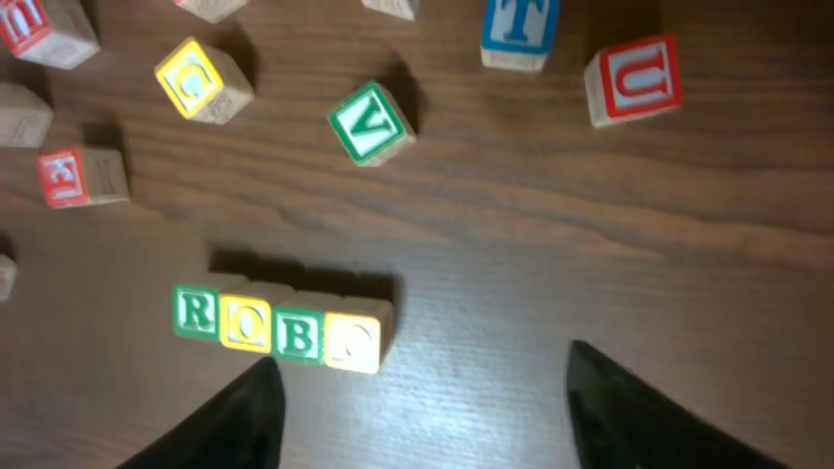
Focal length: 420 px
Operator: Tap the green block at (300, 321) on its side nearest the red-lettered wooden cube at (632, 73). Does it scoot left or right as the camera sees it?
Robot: left
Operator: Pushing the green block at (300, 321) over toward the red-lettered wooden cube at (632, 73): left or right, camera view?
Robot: right
